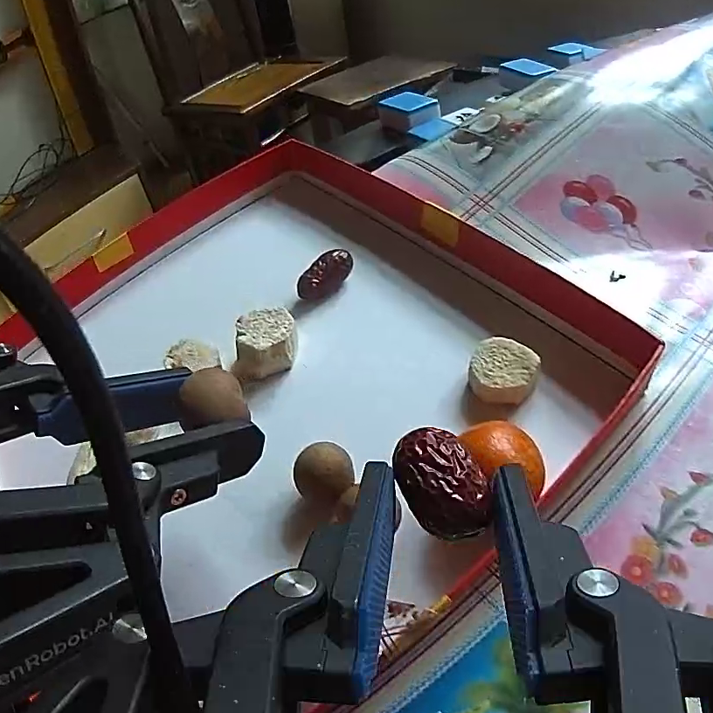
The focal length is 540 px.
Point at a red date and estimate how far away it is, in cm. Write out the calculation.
Pixel: (329, 271)
Endpoints: (304, 299), (347, 250)
Size in the image = √((347 - 304)² + (299 - 250)²) = 65 px
Real size ≈ 3.1 cm
Depth = focal length × real size / size in the image = 540 × 3.1 / 65 = 25.8 cm
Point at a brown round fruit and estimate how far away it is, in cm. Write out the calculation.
Pixel: (324, 472)
Endpoints: (323, 441), (323, 502)
Size in the image = 502 - 441 = 61 px
Real size ≈ 2.1 cm
Depth = focal length × real size / size in the image = 540 × 2.1 / 61 = 18.6 cm
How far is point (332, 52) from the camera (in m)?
1.71
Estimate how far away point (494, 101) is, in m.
0.39
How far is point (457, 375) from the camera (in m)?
0.23
